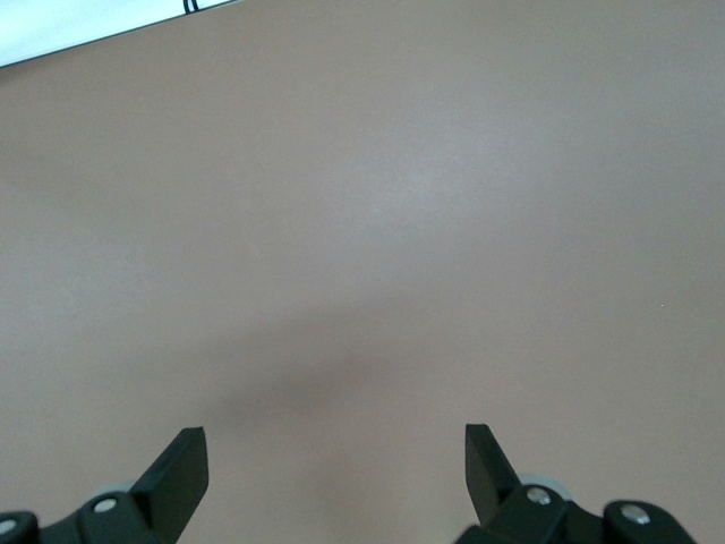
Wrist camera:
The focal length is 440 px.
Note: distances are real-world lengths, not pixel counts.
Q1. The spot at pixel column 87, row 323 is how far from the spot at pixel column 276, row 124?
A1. ~42.7cm

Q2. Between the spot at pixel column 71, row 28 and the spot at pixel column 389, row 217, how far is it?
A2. ~54.8cm

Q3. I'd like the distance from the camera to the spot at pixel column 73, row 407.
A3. ~69.0cm

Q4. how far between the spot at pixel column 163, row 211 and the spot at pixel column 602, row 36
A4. ~68.9cm

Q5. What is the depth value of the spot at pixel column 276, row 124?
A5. ~64.7cm

